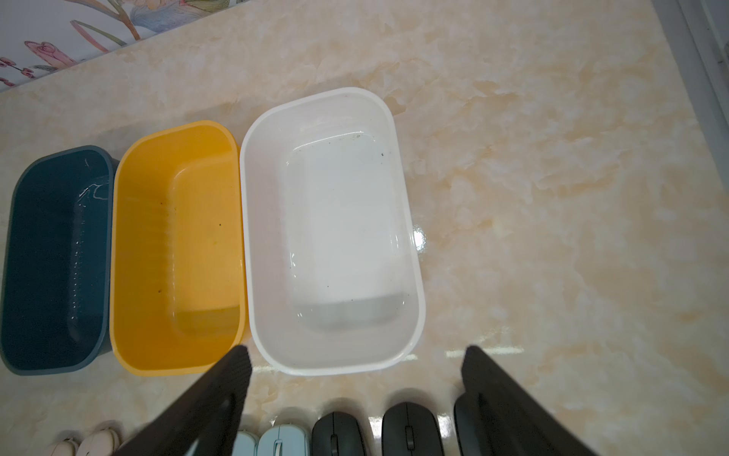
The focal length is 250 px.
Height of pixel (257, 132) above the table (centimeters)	5.9
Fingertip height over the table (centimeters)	19.1
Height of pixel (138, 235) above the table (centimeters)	4.3
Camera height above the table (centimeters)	29.1
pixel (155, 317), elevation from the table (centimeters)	2.3
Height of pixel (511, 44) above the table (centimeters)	0.0
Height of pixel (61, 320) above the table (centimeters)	1.7
